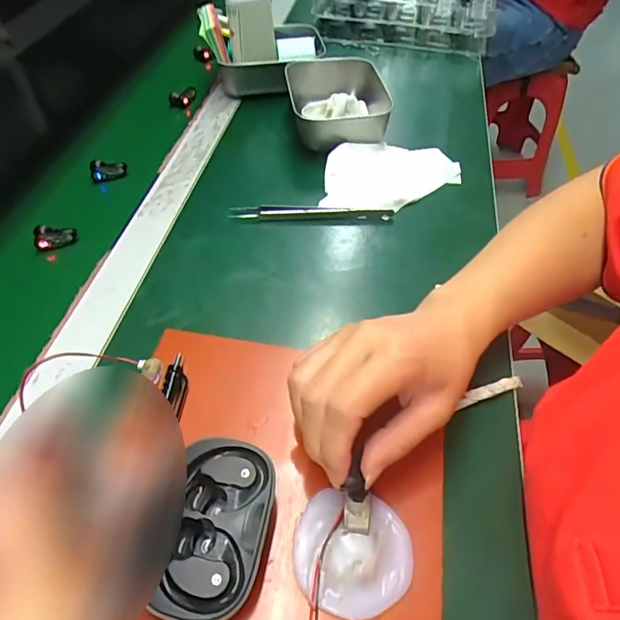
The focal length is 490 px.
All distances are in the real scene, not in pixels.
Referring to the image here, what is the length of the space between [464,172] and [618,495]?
35.9cm

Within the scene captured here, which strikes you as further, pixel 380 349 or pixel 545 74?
pixel 545 74

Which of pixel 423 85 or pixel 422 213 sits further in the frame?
pixel 423 85

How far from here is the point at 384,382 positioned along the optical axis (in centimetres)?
24.0

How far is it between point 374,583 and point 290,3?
84.8 centimetres

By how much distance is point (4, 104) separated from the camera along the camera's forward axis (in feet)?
3.39

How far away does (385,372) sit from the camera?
9.50 inches

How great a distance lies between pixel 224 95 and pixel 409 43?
26.7 centimetres

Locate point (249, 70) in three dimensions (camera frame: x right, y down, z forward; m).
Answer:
(-0.063, -0.248, 0.508)

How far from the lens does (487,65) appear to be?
48.40 inches

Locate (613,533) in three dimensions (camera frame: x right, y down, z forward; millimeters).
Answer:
(134, 98, 215)

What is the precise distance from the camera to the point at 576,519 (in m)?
0.23

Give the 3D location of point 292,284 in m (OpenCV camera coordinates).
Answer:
(-0.014, -0.021, 0.405)

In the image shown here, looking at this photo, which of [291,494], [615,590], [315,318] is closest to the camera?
[615,590]

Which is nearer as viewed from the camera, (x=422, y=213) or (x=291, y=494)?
(x=291, y=494)

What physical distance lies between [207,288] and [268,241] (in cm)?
7.1

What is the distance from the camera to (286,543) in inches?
10.47

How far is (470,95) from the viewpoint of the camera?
68.8 centimetres

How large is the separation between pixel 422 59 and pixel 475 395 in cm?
50.5

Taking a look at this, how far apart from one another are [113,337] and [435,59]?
55.1 centimetres

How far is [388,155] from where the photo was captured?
49.6 cm

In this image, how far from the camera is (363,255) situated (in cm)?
42.2

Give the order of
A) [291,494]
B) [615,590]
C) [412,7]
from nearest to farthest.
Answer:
1. [615,590]
2. [291,494]
3. [412,7]
